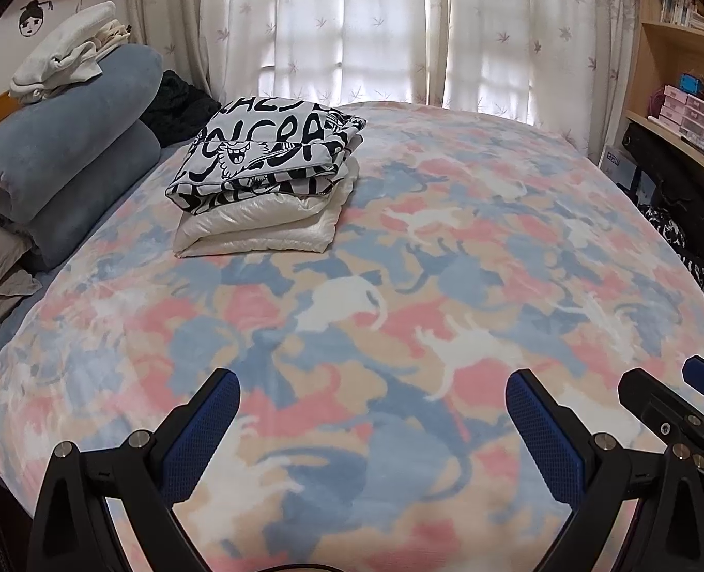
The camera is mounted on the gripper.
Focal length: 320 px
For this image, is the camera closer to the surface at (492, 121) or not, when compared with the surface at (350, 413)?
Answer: No.
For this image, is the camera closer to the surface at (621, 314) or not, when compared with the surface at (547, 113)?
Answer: Yes.
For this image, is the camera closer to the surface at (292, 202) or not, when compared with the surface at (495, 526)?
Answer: No.
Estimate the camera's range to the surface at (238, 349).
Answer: 39.4 centimeters.
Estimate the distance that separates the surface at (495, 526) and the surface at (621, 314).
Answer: 41.1 centimeters.
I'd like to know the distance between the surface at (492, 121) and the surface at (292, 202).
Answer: 97.4 centimeters.
